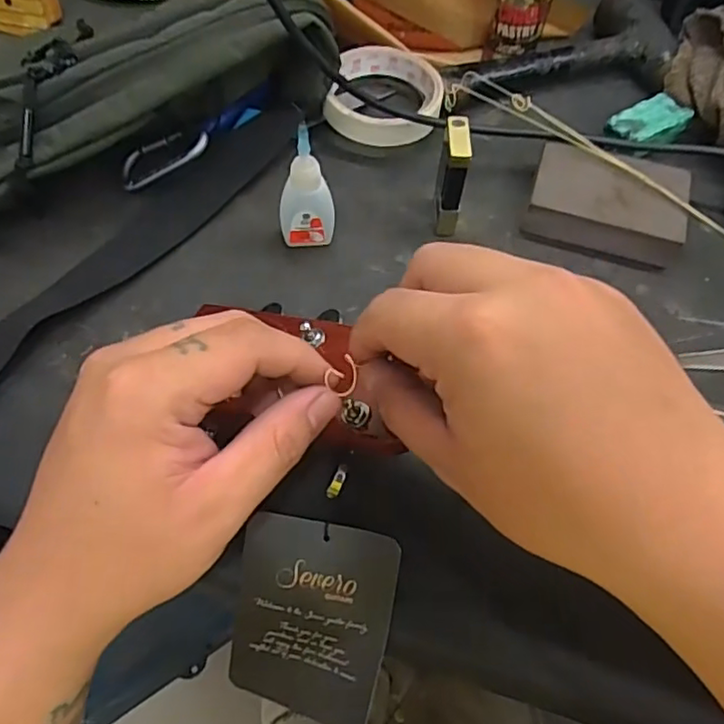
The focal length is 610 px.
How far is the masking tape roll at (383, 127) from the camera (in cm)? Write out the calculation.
Edges: (325, 98), (443, 98)
Actual size ≈ 8.7 cm
Apparent size = 443 - 325 = 118 px
Depth = focal length * actual size / apparent size = 610 * 8.7 / 118 = 45.0 cm
